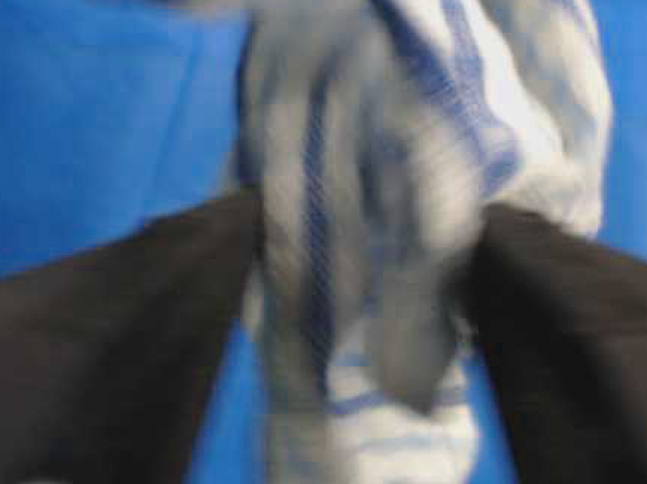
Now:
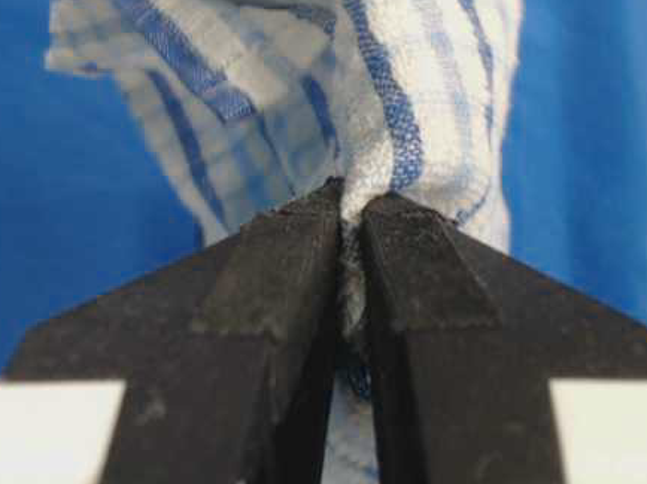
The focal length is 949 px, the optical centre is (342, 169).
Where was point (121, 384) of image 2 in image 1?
on the gripper
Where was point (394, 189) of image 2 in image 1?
moved
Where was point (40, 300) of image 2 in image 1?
out of view
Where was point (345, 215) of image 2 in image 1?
moved
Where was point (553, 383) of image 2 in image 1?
on the gripper
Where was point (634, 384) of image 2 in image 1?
on the gripper
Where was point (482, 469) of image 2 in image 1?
on the gripper
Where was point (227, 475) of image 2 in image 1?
on the gripper
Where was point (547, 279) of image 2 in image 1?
on the gripper
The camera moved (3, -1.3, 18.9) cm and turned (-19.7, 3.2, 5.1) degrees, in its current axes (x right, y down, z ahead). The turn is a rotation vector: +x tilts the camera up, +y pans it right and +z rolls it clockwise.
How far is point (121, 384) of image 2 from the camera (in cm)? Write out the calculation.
In image 1: it moves with the camera, so can't triangulate
Estimated depth: about 8.6 cm
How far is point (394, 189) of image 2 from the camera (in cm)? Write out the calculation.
In image 1: it moved, so can't triangulate
Estimated depth: about 13.8 cm
